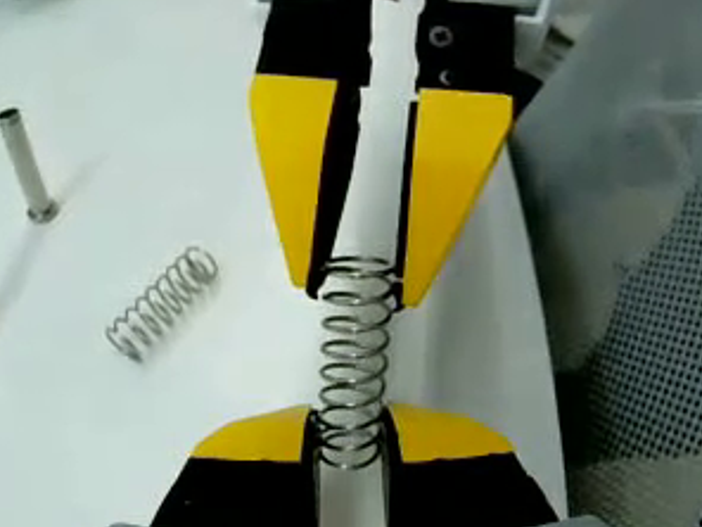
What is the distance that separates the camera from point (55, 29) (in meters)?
0.396

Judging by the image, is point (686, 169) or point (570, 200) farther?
point (570, 200)

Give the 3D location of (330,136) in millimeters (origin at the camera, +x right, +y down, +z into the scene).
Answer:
(-4, -28, 108)

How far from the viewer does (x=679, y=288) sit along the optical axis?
18.3 centimetres

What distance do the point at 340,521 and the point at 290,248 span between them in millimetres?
89

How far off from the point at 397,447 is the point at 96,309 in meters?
0.146

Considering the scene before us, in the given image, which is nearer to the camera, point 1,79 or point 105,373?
point 105,373

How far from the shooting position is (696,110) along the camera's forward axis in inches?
7.44

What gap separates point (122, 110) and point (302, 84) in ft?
0.784

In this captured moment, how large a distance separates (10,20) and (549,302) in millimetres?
586

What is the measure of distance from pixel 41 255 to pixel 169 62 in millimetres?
208

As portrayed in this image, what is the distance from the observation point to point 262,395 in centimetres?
17.1

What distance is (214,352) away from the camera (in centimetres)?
18.1

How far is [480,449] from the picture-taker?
89 millimetres

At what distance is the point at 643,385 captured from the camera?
0.598 feet

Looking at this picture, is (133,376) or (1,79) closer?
(133,376)

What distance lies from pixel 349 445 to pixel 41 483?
0.352ft

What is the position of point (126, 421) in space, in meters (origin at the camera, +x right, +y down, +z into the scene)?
(-0.076, 0.057, 0.157)

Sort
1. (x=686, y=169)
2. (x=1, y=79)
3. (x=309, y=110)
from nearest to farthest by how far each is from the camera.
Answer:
(x=309, y=110)
(x=686, y=169)
(x=1, y=79)

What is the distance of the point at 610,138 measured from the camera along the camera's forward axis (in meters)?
0.230

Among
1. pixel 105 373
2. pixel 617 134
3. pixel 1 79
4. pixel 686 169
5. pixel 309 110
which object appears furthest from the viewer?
pixel 1 79

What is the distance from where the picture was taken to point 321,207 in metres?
0.109

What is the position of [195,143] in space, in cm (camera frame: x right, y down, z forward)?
(-8.9, -6.7, 27.3)
